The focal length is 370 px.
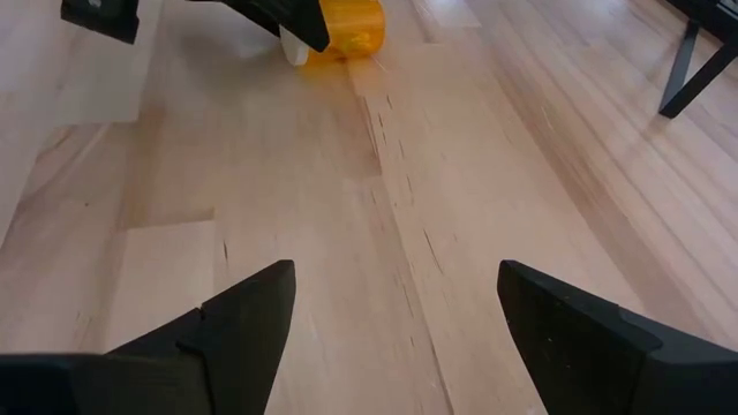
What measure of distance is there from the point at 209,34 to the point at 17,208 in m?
0.176

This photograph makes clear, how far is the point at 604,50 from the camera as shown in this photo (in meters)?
0.338

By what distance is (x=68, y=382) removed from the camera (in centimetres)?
3.5

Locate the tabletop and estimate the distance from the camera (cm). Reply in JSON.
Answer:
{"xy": [306, 150], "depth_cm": 22.4}

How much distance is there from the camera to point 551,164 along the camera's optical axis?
241 mm

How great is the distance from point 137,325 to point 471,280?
0.494 ft

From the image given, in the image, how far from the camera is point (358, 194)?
0.208 m

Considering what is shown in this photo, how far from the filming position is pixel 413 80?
10.92 inches

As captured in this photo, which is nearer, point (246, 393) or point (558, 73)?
point (246, 393)

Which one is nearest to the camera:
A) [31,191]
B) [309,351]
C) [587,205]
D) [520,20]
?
[309,351]

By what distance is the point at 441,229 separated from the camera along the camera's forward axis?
200 millimetres

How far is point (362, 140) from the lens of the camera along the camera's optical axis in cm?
23.4

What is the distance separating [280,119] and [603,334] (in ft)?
0.693

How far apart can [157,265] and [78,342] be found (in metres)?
0.040

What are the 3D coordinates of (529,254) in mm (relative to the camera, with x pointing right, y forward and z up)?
(87, 198, -25)

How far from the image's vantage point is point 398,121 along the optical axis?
24.8 cm

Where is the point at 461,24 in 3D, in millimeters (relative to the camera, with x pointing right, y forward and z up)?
(86, 335, 165)

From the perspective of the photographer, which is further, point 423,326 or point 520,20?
point 520,20
